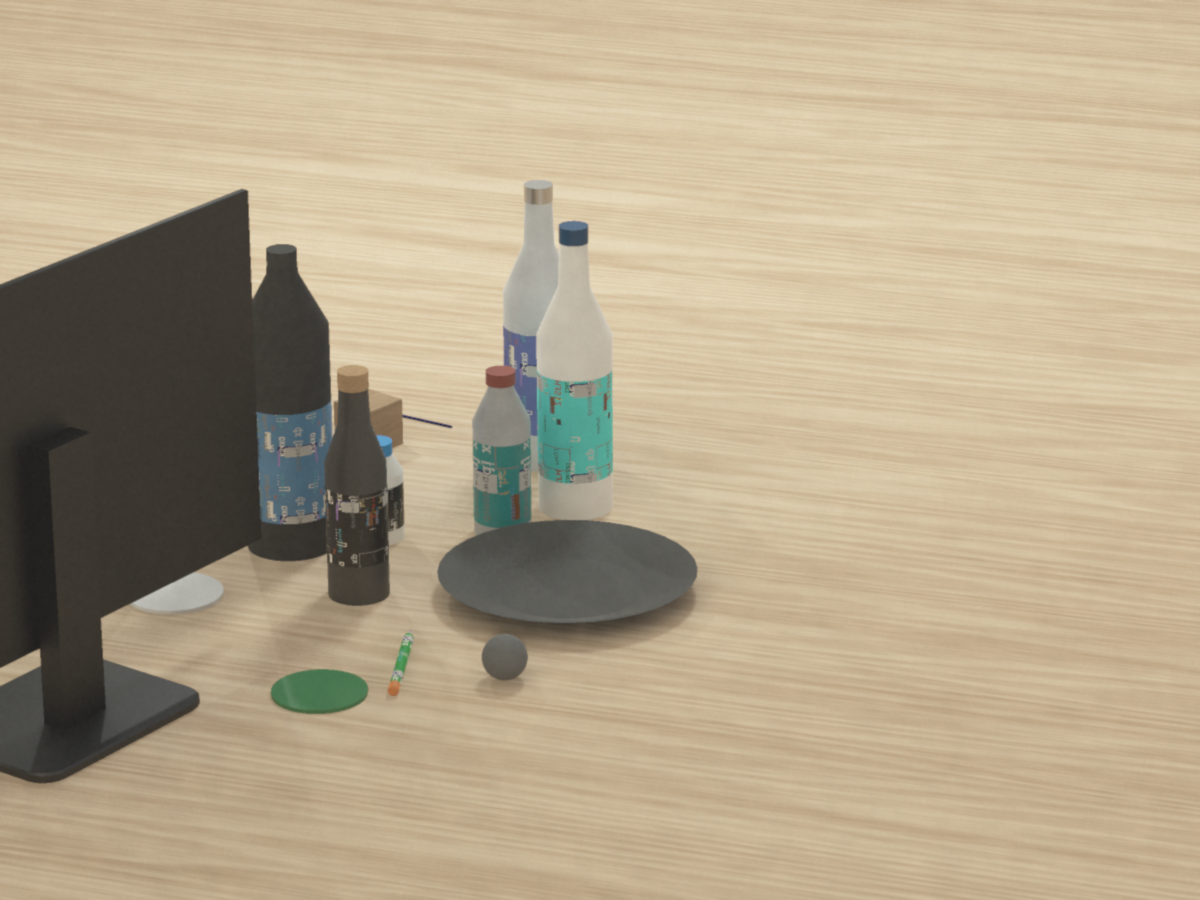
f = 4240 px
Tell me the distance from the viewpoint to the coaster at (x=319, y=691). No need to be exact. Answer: The depth is 3.9 metres.
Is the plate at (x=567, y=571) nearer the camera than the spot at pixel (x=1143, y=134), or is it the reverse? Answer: I'd say the plate at (x=567, y=571).
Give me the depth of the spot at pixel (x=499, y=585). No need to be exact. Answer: 4.1 metres, roughly.
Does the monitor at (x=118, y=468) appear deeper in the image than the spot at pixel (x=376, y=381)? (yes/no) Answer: No
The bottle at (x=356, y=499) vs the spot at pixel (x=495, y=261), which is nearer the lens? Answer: The bottle at (x=356, y=499) is closest.
